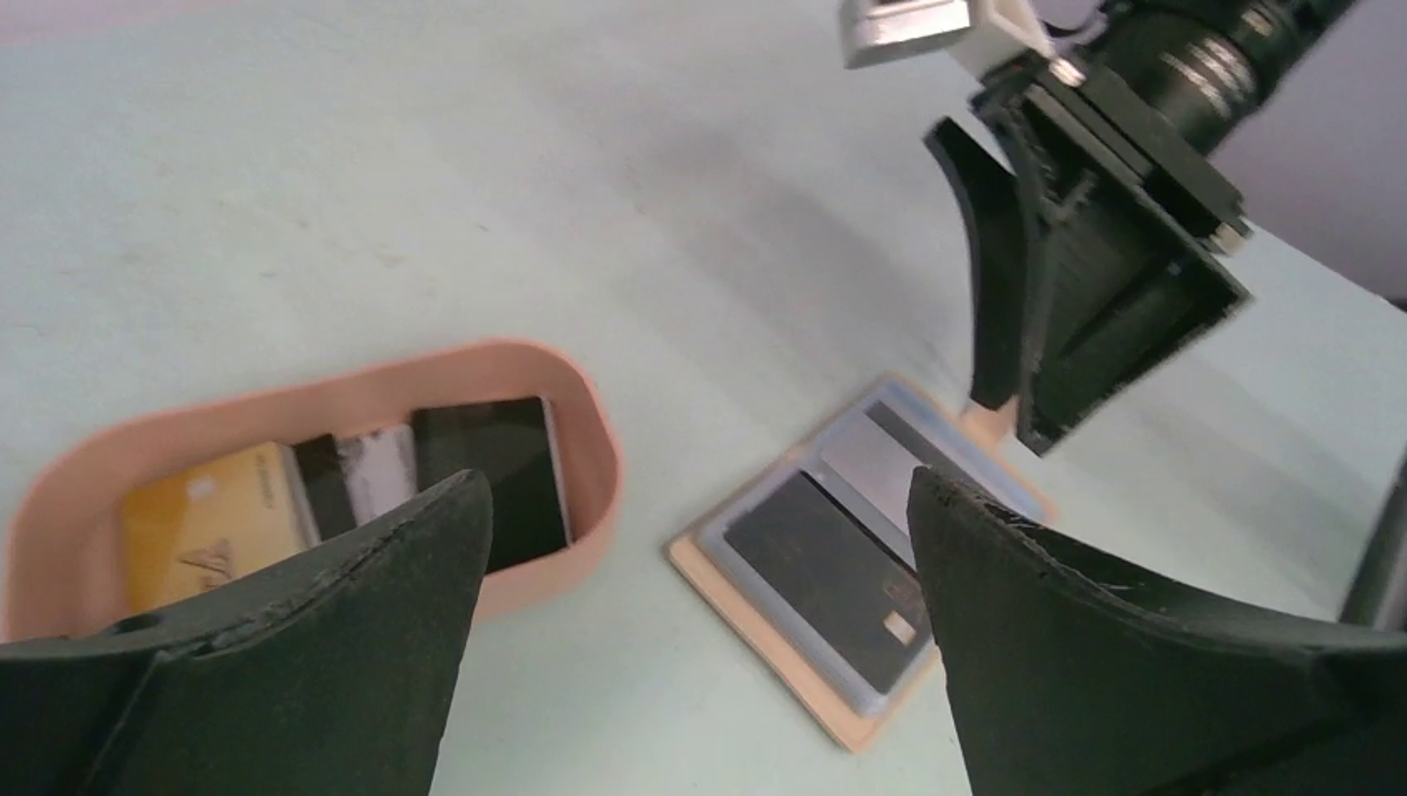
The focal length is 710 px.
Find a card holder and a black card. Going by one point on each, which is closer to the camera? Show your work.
Card holder: at (65, 592), depth ≈ 23.1 cm
Black card: at (798, 538), depth ≈ 29.4 cm
Compare the depths: 23.1 < 29.4
Closer to the camera: card holder
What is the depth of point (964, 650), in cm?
11.8
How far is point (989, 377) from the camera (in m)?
0.307
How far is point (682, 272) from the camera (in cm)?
39.0
